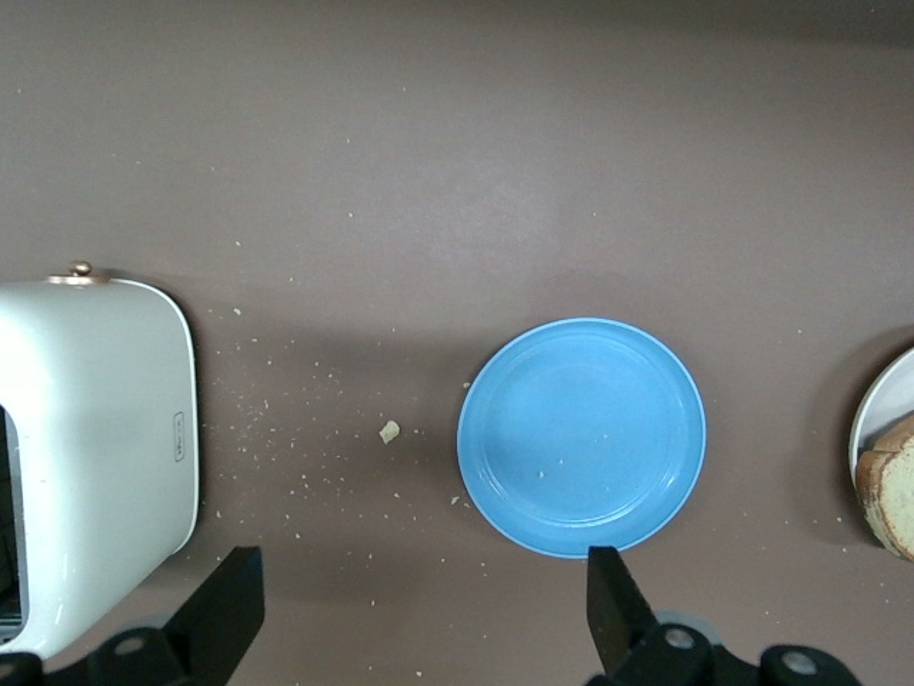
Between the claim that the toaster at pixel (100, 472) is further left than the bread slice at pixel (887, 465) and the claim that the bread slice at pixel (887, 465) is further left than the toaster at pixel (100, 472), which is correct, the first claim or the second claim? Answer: the first claim
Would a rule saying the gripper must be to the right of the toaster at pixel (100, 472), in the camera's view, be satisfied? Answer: yes
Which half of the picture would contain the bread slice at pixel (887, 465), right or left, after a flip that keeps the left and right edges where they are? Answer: right
